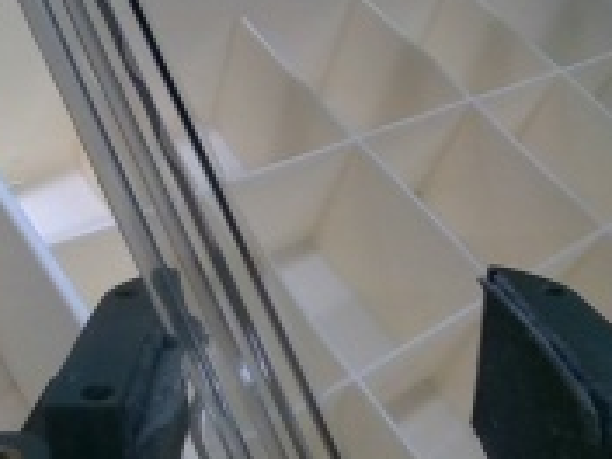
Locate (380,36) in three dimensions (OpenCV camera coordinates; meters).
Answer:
(0.028, -0.072, 0.292)

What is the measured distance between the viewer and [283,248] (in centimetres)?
25.6

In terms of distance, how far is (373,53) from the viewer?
0.969 feet

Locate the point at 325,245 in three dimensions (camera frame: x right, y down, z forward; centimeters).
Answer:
(0.6, 0.6, 25.9)

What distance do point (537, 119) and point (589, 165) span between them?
0.028 m

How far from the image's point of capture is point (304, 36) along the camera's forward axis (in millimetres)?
286

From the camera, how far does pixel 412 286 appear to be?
9.25 inches

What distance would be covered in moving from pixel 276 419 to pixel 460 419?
0.553ft

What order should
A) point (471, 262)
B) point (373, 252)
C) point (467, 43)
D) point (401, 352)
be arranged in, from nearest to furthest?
point (401, 352) < point (471, 262) < point (373, 252) < point (467, 43)

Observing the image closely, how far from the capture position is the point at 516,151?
0.861 ft

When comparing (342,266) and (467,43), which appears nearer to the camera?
(342,266)

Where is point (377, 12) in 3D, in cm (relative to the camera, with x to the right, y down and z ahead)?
(2.6, -8.2, 29.3)

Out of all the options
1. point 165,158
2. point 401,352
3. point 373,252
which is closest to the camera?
point 165,158

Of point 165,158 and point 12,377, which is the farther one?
point 12,377

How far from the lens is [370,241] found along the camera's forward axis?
0.242 meters

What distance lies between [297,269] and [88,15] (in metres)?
0.182

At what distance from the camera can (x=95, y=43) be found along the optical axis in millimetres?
78

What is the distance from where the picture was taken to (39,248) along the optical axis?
0.443 feet

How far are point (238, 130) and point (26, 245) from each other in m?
0.138

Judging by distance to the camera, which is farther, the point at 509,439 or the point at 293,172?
the point at 293,172

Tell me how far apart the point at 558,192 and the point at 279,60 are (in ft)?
0.331

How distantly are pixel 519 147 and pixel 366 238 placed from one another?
0.063 metres

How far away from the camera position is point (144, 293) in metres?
0.093
